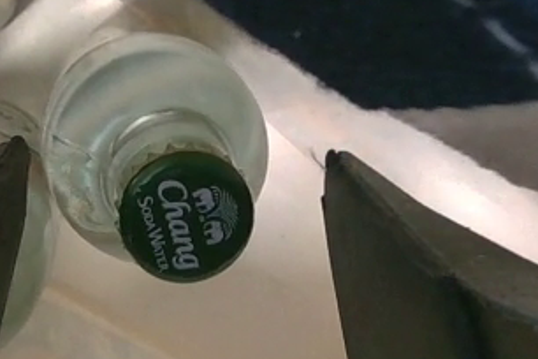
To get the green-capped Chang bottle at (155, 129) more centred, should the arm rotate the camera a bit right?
no
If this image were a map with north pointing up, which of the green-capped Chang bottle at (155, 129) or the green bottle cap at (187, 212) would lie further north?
the green-capped Chang bottle
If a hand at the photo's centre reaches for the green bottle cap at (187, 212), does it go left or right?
left
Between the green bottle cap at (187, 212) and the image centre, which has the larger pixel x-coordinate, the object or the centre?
the centre
